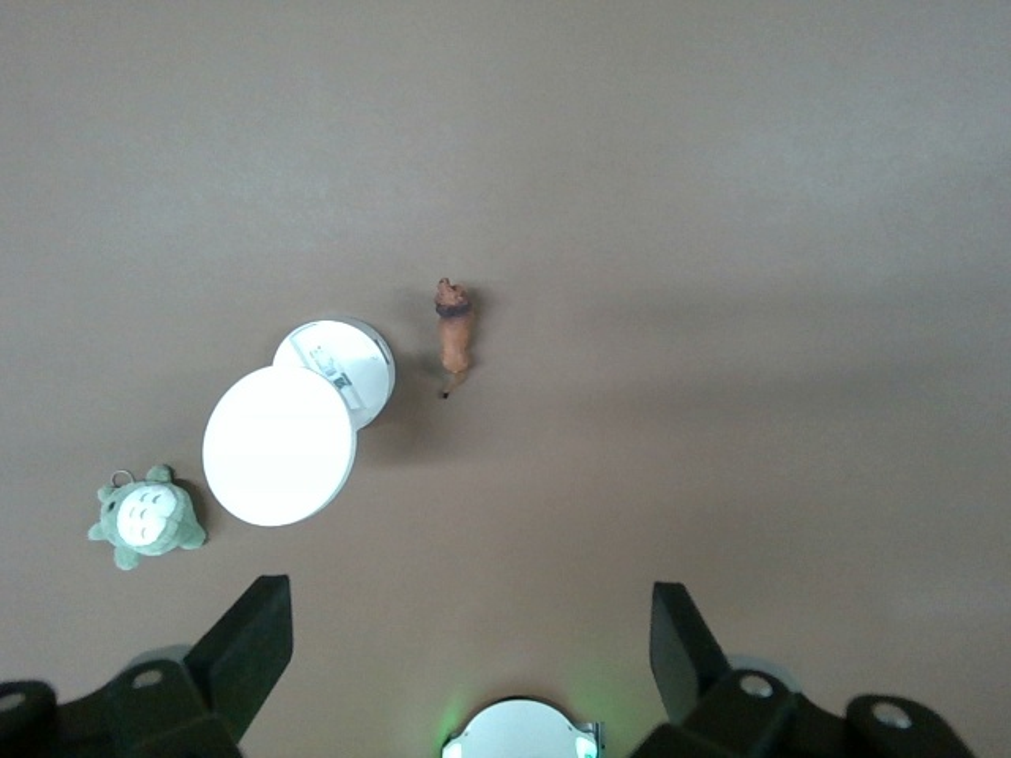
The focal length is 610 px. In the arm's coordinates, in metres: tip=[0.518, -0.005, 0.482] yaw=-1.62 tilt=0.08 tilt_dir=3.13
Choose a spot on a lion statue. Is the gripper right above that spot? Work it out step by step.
Lion statue: at (455, 327)
Where the gripper would land: (499, 367)
Error right in the image: about -0.038 m
Error up in the image: about 0.047 m
Image right, in the arm's axes = (cos(yaw), sin(yaw)) = (cos(-1.62), sin(-1.62)) = (-0.049, -0.999)
Image up, in the arm's axes = (-sin(yaw), cos(yaw)) = (0.999, -0.049)
Move = error right * image right + error up * image up = -0.038 * (-0.049, -0.999) + 0.047 * (0.999, -0.049) = (0.049, 0.036) m
Goal = tip + move = (0.518, -0.005) + (0.049, 0.036) = (0.567, 0.031) m
Length of the move = sqrt(0.049^2 + 0.036^2) = 0.061 m
Lined up (within 0.02 m)? 0.061 >= 0.02, so no
